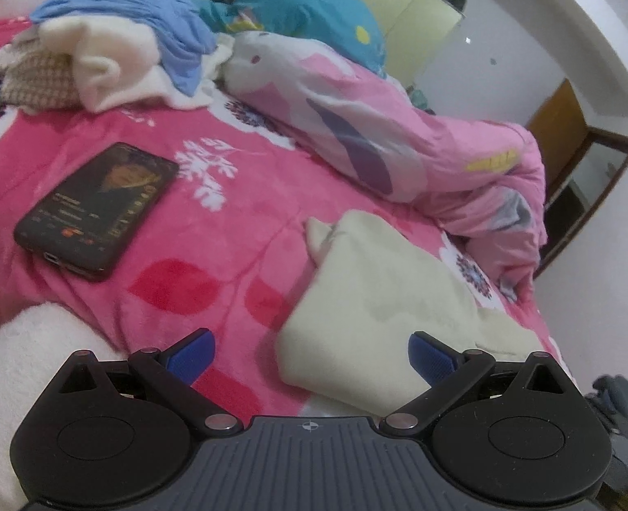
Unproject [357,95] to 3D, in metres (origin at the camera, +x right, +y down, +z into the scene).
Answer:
(0.079, -0.290, 0.498)

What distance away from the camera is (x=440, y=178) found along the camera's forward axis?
542 mm

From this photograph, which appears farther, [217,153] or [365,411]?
[217,153]

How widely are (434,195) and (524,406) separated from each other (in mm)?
687

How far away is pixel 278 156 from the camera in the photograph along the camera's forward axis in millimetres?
458

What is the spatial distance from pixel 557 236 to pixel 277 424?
2.78 metres

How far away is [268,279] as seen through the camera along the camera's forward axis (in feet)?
0.74

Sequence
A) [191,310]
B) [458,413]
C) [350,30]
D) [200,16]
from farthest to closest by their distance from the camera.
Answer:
[350,30] → [200,16] → [191,310] → [458,413]

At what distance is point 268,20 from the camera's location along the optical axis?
0.53 m

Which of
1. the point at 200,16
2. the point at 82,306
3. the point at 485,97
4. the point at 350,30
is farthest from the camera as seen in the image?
the point at 485,97

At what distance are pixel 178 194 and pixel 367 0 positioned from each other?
2196 mm

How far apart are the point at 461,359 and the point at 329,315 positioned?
0.10 meters

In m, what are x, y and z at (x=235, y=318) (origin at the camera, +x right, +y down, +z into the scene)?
(-0.048, 0.038, 0.179)

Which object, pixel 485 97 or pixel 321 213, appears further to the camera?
pixel 485 97

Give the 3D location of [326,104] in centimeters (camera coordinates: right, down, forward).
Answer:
(2.3, -27.0, 50.1)

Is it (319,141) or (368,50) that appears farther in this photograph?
(368,50)

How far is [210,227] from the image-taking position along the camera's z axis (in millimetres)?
228

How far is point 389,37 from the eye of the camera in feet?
5.59

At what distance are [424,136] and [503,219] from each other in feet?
1.08

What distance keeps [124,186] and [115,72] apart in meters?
0.13

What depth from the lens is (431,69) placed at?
6.709 feet

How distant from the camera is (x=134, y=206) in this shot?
0.18 meters

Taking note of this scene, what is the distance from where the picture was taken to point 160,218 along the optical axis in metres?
0.20
